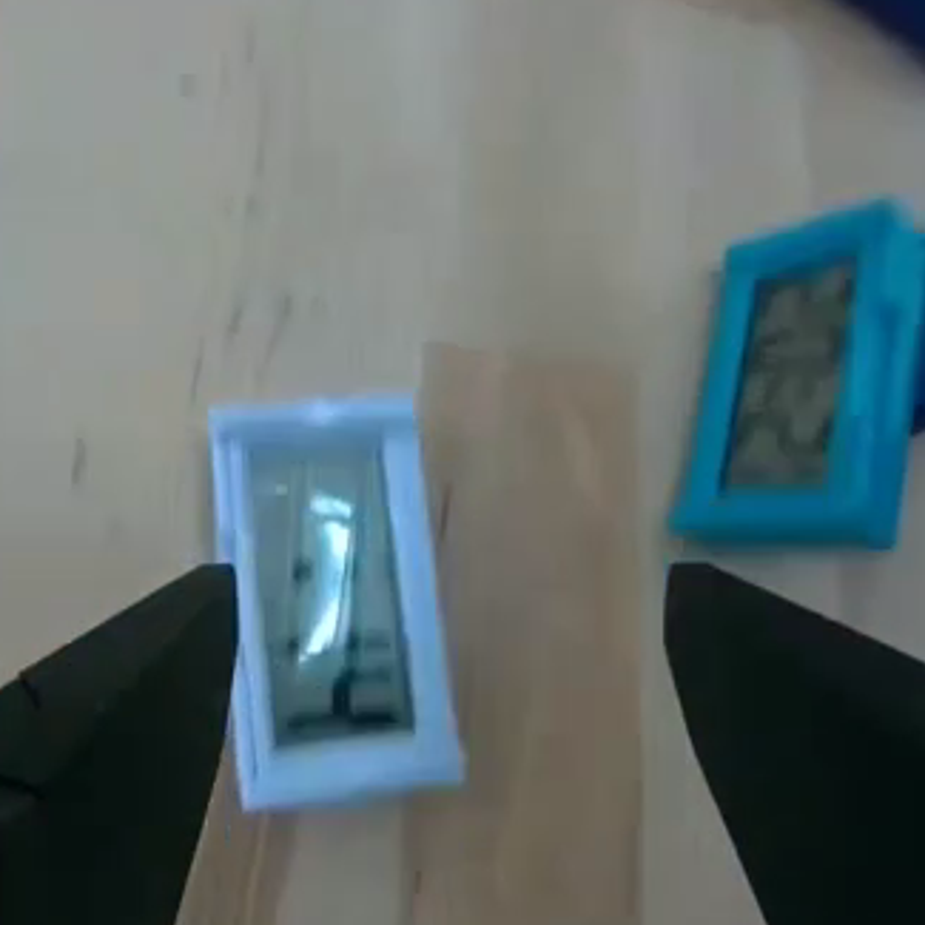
The estimated width of the small clock at (x=795, y=473) is 36 mm.
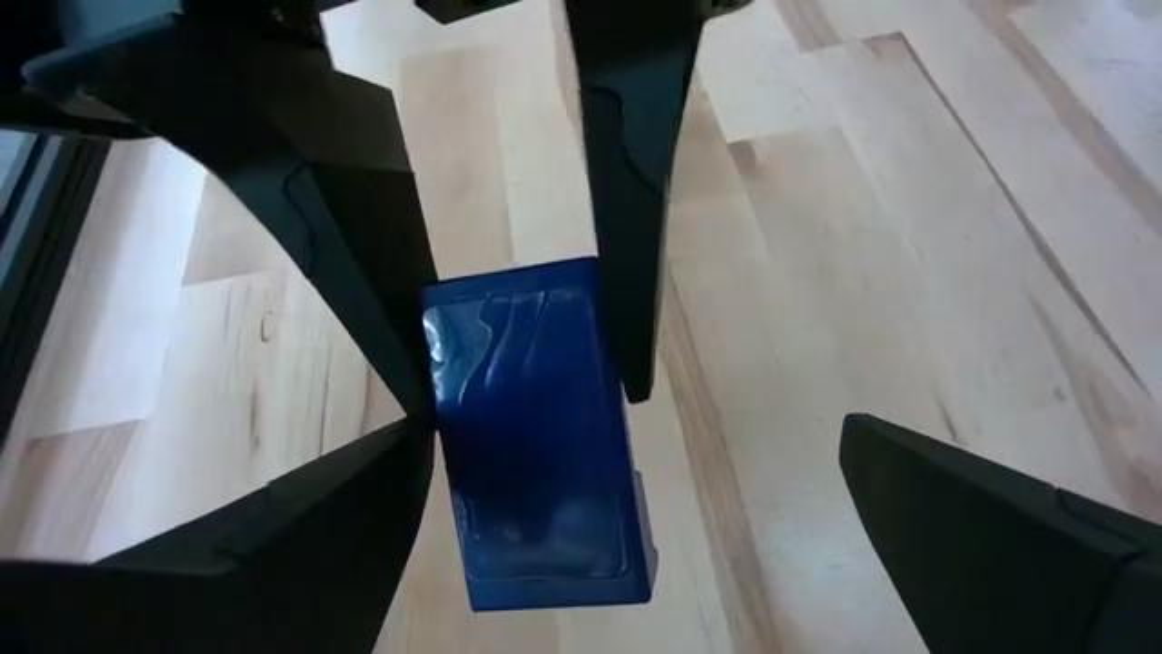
The estimated width of the glossy navy blue rectangular block at (x=531, y=409) is 33 mm.
